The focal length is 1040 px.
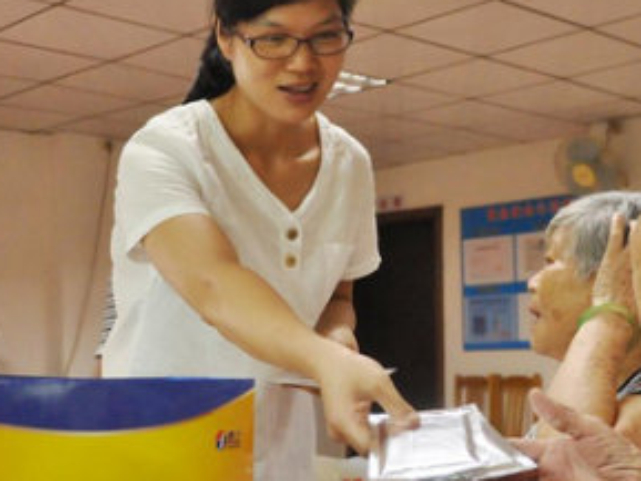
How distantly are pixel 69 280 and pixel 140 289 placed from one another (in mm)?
5772

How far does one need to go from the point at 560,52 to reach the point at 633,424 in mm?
3728

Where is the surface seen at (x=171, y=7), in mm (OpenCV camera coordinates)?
(-601, -952, 4451)

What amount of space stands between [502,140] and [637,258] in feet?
20.4

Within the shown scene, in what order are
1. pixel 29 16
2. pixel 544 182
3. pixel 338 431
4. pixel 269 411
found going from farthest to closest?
pixel 544 182, pixel 29 16, pixel 269 411, pixel 338 431

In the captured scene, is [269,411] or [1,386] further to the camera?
[269,411]

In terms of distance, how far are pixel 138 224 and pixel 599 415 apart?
0.74 meters

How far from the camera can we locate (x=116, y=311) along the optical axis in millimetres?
1477

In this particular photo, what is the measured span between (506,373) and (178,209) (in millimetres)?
5995

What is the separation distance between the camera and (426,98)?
5891 mm

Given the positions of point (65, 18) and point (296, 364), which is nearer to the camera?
point (296, 364)

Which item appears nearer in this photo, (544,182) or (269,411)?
(269,411)

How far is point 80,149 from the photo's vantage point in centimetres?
704

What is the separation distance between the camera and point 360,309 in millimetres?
8460

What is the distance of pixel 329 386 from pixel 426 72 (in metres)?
4.44

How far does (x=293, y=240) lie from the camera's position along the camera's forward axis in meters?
1.46

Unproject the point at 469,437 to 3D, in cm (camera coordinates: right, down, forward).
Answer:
(14, 18, 94)

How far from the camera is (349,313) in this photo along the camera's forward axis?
1610 mm

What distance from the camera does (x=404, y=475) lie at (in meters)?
0.86

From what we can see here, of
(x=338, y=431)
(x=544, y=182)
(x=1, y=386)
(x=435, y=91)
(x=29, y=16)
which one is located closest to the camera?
(x=1, y=386)

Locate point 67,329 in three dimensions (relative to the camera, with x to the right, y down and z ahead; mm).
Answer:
(-1632, 585, 6969)

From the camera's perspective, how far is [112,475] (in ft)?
2.52

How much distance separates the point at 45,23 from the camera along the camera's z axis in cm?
467
